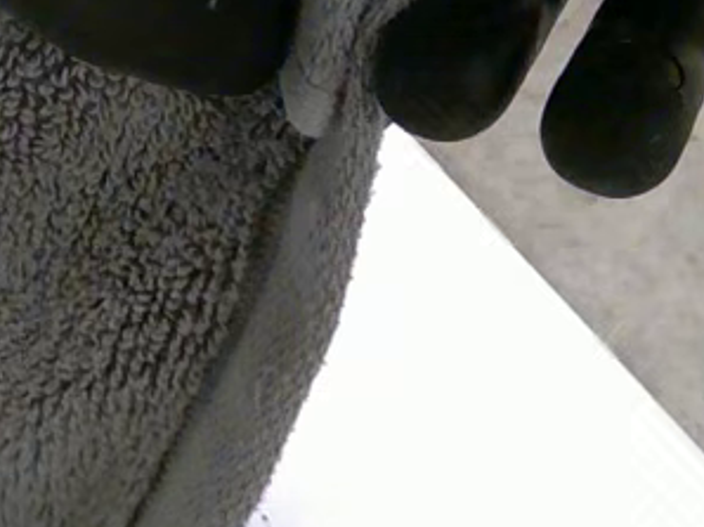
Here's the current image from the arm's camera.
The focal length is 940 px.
<question>Is point (433, 218) more in the foreground than point (483, 362)?</question>
<answer>no</answer>
<question>From where the camera sits, does point (360, 365) lie nearer than point (539, 395)?</question>
<answer>yes</answer>
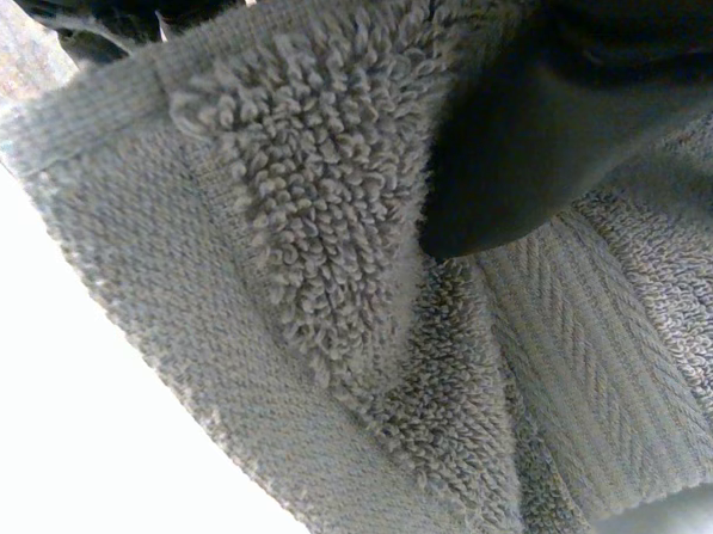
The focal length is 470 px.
<question>Is point (19, 23) more in the foreground than point (35, 468)?</question>
<answer>no</answer>
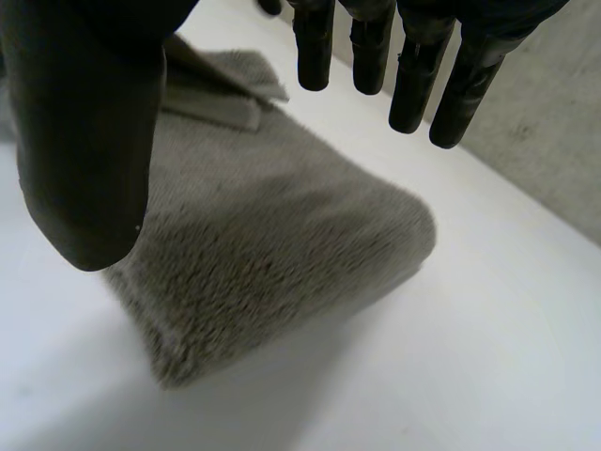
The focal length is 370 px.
<question>Is point (515, 147) more in the foreground than point (411, 312)?</question>
<answer>no</answer>
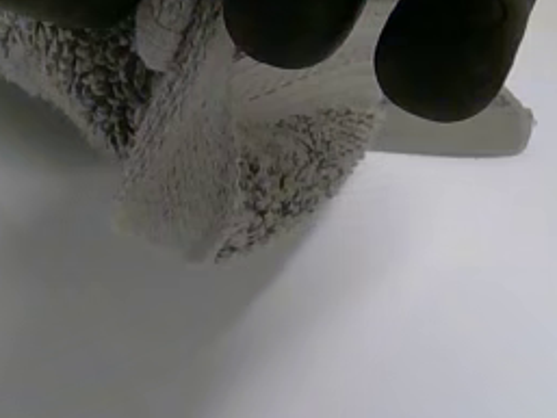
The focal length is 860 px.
<question>Is point (482, 414) more in the foreground than point (33, 364)?</question>
<answer>no</answer>
